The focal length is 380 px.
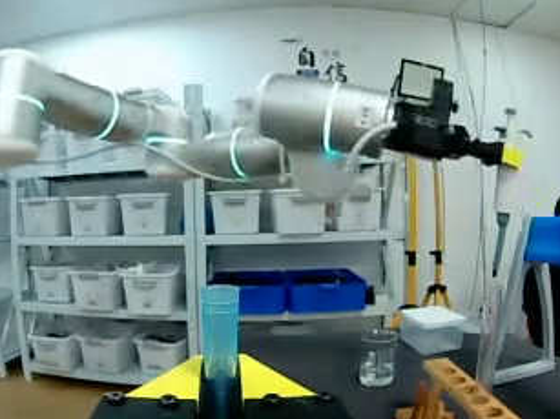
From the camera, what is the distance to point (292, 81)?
20.59 inches

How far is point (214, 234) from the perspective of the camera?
212.4cm

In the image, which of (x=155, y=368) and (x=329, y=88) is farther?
(x=155, y=368)

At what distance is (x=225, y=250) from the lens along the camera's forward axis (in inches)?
100.65

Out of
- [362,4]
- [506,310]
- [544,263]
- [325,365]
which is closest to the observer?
[544,263]

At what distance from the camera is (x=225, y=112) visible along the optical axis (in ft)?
8.500

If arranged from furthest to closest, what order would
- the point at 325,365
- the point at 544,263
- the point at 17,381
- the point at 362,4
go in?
1. the point at 362,4
2. the point at 17,381
3. the point at 325,365
4. the point at 544,263

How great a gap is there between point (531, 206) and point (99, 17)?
3717mm

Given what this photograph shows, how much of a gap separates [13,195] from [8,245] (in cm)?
58.7

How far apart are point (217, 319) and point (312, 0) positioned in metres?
2.926

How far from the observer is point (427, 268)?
2524 mm

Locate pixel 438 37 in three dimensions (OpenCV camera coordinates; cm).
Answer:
(130.8, -135.9, 267.8)

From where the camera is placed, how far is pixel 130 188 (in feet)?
8.109

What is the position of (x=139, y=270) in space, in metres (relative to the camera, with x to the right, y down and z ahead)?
(-0.761, 0.334, 1.983)

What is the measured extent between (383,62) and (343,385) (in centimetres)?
256.7

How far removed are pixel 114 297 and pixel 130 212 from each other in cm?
49.3

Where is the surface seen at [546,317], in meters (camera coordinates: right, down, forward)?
(0.462, 0.176, 0.522)

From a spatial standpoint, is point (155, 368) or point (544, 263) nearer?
point (544, 263)

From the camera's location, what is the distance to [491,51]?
269.9 cm

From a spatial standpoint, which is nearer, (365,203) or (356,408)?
(356,408)

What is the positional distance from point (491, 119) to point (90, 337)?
3238 mm

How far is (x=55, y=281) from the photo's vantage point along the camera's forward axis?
80.05 inches

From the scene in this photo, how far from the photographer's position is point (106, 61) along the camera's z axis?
8.443 feet
